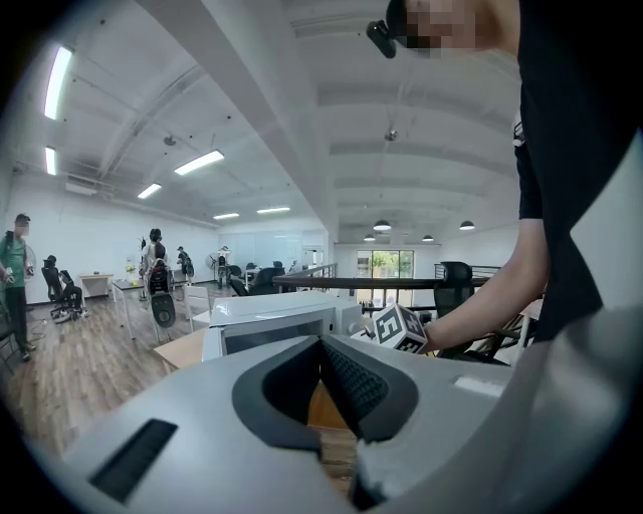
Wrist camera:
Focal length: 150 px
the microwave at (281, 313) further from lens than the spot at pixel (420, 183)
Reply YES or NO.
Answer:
NO
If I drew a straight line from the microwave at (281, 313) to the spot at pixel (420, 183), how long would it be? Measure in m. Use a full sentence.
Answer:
The segment joining the microwave at (281, 313) and the spot at pixel (420, 183) has a length of 5.17 metres.
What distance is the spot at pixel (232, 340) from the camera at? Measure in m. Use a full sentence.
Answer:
The estimated depth of the spot at pixel (232, 340) from the camera is 0.33 metres.
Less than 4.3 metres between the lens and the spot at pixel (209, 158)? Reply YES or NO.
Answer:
YES
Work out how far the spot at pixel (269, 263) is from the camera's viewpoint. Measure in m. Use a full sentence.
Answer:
From the viewpoint of this photo, the spot at pixel (269, 263) is 5.24 metres away.
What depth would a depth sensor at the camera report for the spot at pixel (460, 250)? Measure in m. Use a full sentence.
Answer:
From the viewpoint of this photo, the spot at pixel (460, 250) is 4.52 metres away.
